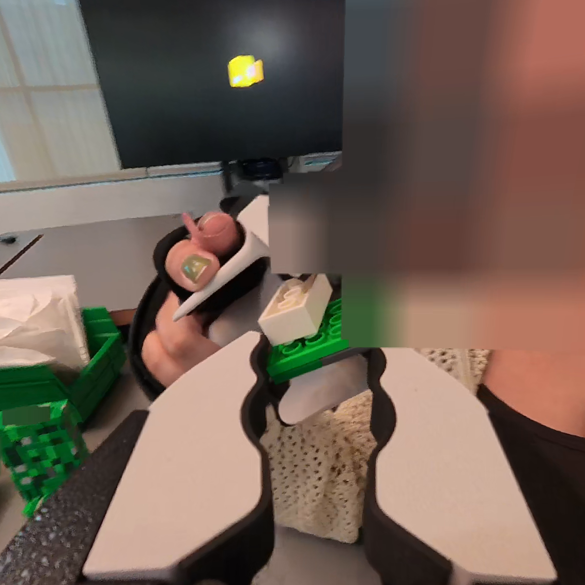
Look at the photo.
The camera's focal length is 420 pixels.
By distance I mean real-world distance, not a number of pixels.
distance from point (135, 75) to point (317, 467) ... 278 cm
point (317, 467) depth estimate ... 31 cm
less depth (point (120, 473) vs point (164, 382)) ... Point (120, 473)
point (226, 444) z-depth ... 8 cm
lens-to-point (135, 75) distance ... 263 cm
